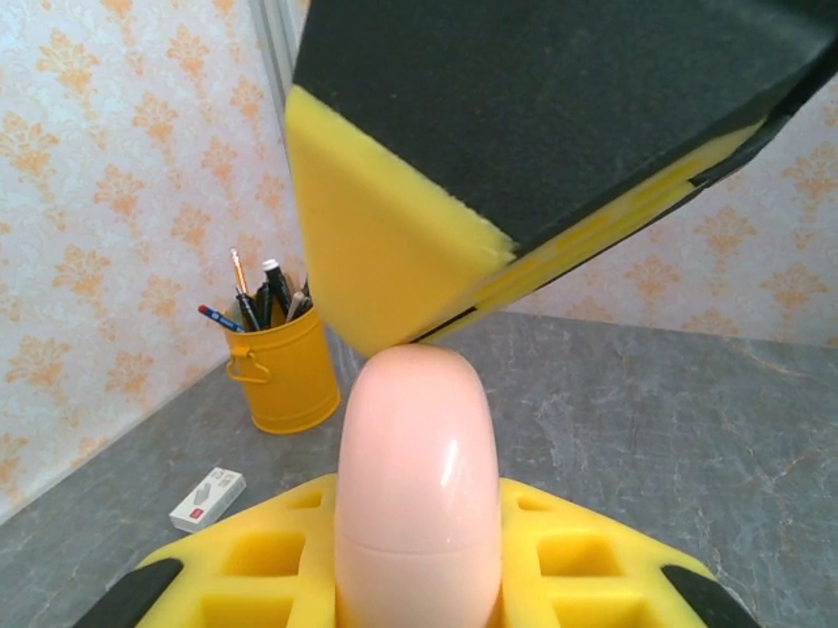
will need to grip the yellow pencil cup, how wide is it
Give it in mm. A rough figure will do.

85 millimetres

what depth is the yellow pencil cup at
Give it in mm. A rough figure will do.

462 millimetres

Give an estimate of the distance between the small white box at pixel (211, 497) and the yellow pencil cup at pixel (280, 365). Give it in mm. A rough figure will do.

122 millimetres

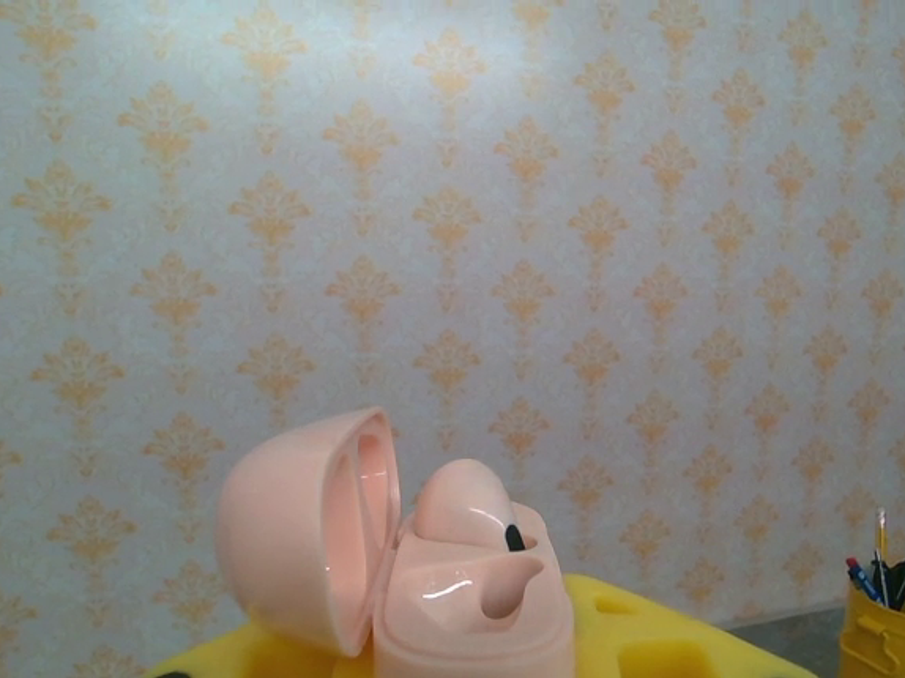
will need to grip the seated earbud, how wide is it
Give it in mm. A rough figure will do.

13 millimetres

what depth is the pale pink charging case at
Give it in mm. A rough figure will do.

57 millimetres

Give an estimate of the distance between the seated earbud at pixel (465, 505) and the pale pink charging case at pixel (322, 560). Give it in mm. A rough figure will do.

28 millimetres

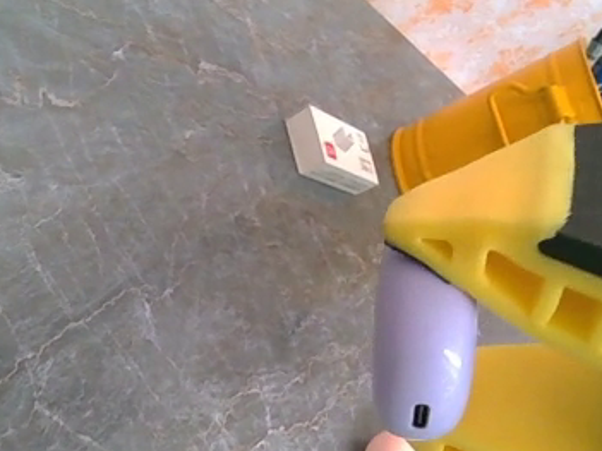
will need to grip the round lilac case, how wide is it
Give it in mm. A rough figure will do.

20 millimetres

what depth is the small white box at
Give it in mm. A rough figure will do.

318 millimetres

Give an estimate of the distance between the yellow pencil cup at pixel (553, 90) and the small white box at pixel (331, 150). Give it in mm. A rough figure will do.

131 millimetres

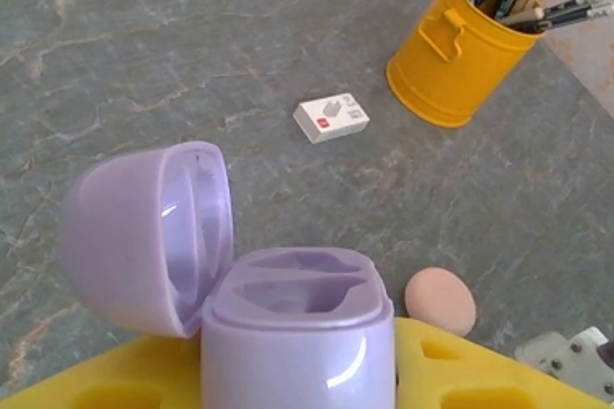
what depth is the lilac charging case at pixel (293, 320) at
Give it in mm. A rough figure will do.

62 millimetres

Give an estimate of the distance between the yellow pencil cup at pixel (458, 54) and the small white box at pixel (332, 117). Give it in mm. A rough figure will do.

116 millimetres

